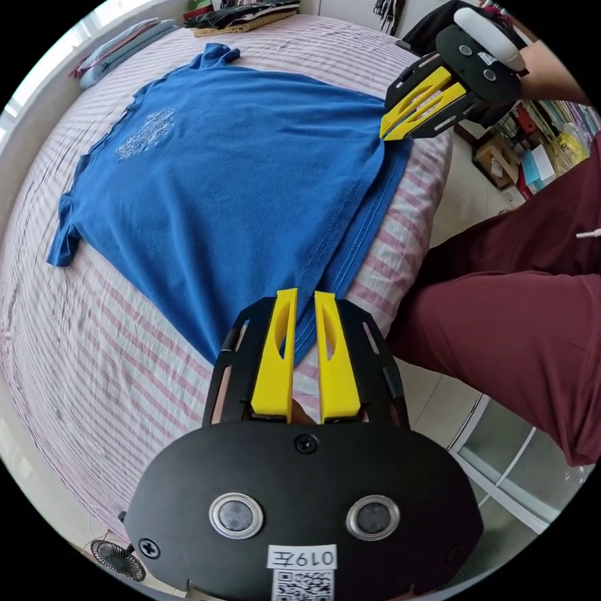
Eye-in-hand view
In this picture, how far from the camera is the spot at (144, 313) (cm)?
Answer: Approximately 27.9 cm.
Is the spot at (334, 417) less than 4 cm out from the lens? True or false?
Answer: False.
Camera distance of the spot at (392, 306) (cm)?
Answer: Approximately 29.7 cm.
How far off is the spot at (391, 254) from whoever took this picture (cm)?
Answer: Approximately 27.4 cm.
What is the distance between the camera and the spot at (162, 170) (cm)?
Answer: Approximately 26.4 cm.
